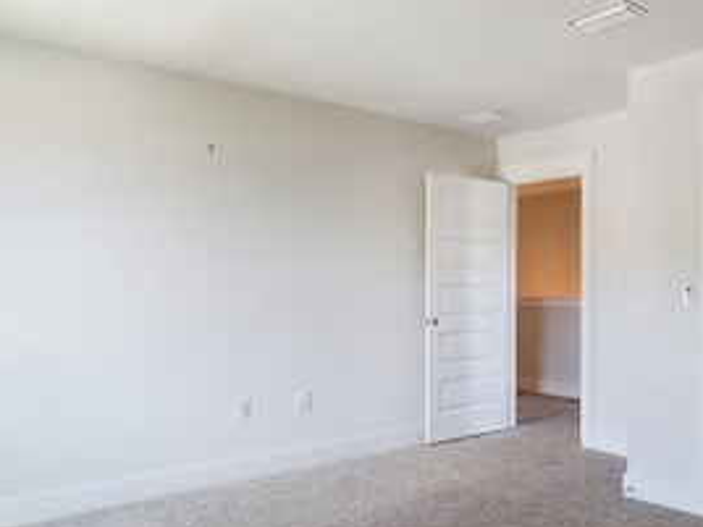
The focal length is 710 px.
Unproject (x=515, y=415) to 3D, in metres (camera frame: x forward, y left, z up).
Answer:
(6.11, -1.47, -1.33)

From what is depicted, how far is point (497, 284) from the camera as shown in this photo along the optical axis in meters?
5.73

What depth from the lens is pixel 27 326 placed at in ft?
13.5

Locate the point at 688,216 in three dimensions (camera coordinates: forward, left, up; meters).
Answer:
(3.60, -1.87, 0.26)

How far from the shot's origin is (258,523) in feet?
12.8

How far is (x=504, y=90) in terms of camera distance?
14.6 feet

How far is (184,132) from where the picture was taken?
14.9ft

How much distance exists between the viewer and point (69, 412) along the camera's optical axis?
13.9ft

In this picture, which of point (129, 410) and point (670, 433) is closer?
point (670, 433)

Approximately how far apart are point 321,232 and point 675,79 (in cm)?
257

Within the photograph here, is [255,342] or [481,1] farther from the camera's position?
[255,342]

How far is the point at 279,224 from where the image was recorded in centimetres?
489

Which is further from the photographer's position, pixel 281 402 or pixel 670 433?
pixel 281 402

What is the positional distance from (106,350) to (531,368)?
15.8ft

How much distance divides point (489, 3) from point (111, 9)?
5.76ft

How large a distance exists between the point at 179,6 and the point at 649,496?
3.52m

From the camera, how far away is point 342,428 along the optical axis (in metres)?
5.15

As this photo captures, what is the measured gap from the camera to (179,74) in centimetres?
453

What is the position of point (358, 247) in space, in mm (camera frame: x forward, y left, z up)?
(5213, -96, 125)

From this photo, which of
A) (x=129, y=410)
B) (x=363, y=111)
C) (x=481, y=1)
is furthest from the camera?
(x=363, y=111)

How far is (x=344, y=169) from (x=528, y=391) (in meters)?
3.82

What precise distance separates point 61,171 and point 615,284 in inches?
141

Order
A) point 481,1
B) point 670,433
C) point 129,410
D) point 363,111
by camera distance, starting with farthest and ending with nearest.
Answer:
point 363,111 → point 129,410 → point 670,433 → point 481,1
